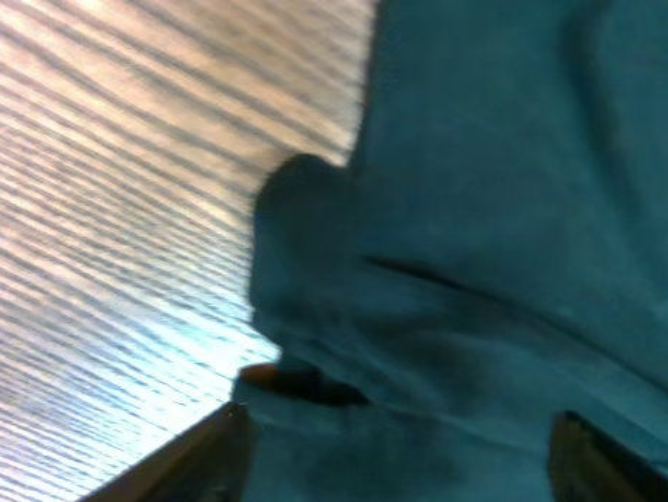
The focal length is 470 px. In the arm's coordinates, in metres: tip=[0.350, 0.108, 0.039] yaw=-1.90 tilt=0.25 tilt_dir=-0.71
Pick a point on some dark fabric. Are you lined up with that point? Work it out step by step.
Dark fabric: at (577, 244)
Where the gripper would land: (385, 344)
Gap right in the picture ≈ 0.057 m
Gap up in the picture ≈ 0.029 m
Picture right, in the arm's axes = (cos(yaw), sin(yaw)) = (cos(-1.90), sin(-1.90)) = (-0.323, -0.946)
Picture up, in the arm's axes = (-sin(yaw), cos(yaw)) = (0.946, -0.323)
Move = gap right × picture right + gap up × picture up = 0.057 × (-0.323, -0.946) + 0.029 × (0.946, -0.323) = (0.009, -0.063) m
Goal = tip + move = (0.350, 0.108) + (0.009, -0.063) = (0.359, 0.045) m
Length of the move = √(0.009² + (-0.063)²) = 0.064 m
Lined up (within 0.02 m)? 0.064 ≥ 0.02, so no
